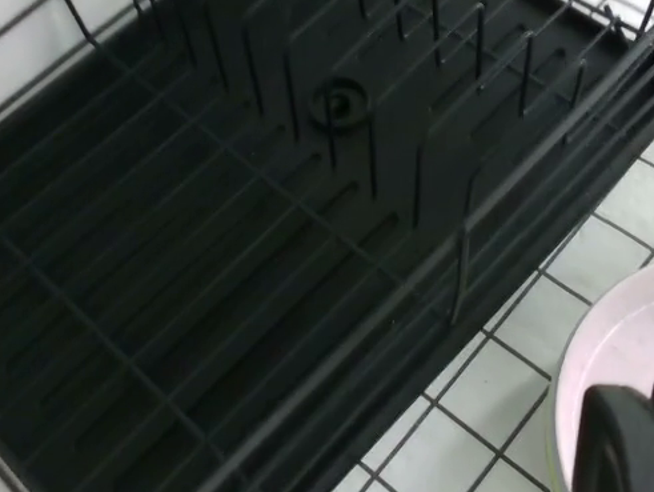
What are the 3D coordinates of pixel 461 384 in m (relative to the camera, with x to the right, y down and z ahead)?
(0.070, 0.072, 0.423)

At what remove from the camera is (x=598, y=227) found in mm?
457

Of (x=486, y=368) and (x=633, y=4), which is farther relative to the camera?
(x=633, y=4)

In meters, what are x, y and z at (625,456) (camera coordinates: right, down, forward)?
(0.034, 0.024, 0.092)

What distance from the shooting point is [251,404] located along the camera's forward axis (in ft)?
1.370

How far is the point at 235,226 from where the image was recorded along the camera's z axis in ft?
1.526

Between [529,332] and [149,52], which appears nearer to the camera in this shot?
[529,332]

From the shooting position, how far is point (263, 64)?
1.689 feet

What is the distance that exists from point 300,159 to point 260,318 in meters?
0.102

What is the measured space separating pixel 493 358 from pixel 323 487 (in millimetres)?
111

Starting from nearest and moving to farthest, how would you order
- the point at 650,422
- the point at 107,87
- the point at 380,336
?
the point at 650,422 → the point at 380,336 → the point at 107,87

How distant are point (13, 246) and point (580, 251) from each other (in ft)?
1.061

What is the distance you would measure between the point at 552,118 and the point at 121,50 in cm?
27.6

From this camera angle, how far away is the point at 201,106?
50.5cm

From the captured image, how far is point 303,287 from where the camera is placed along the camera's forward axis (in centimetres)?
44.3

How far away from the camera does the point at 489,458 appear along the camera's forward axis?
0.405 metres

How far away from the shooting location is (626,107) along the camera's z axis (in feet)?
1.555

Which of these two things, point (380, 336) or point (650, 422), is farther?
point (380, 336)

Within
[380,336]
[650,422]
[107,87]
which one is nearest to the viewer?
[650,422]

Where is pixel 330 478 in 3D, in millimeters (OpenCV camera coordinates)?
(2, 115, 404)

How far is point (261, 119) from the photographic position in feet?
1.632

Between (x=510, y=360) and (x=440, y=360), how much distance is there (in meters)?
0.038

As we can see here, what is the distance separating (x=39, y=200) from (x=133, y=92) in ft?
0.296
